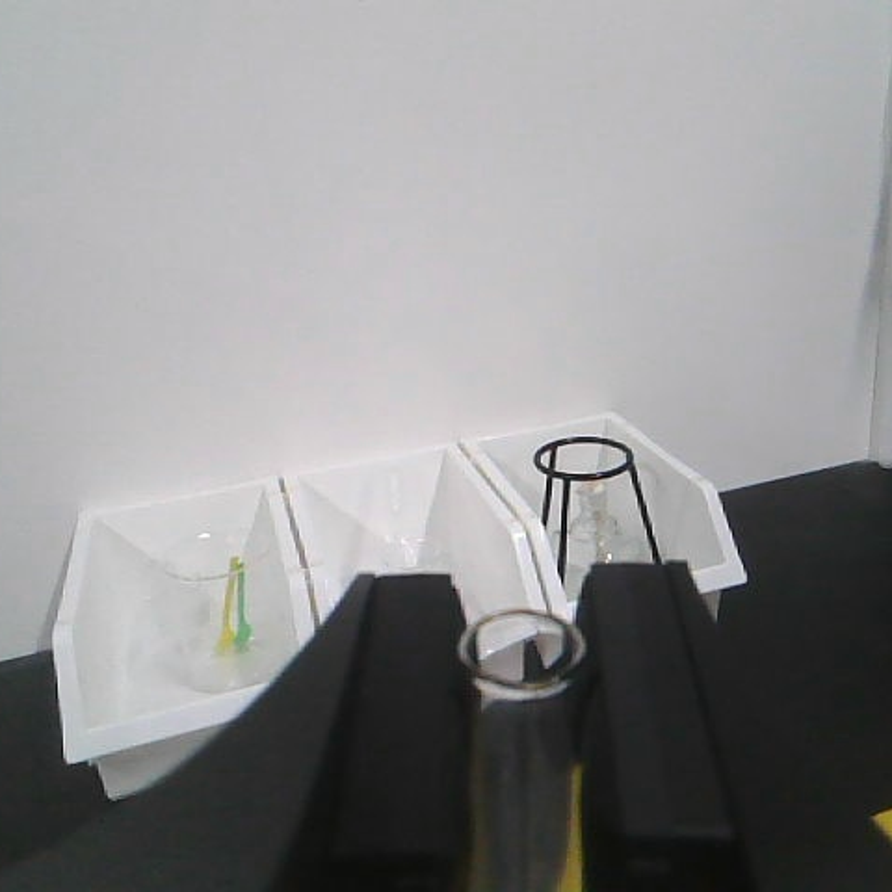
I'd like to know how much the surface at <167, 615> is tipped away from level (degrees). 52°
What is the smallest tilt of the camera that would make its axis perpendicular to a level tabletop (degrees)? 68°
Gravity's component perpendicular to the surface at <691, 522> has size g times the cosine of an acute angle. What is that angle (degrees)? 82°
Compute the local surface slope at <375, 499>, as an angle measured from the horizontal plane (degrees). 86°
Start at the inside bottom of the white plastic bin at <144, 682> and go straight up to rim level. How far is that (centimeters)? 10.0 centimetres
